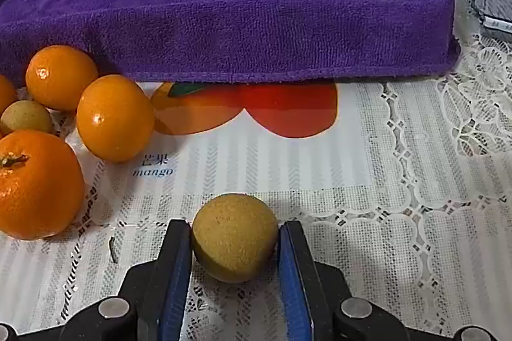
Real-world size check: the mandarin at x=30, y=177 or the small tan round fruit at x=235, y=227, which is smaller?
The small tan round fruit.
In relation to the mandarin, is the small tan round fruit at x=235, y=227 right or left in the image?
Right.
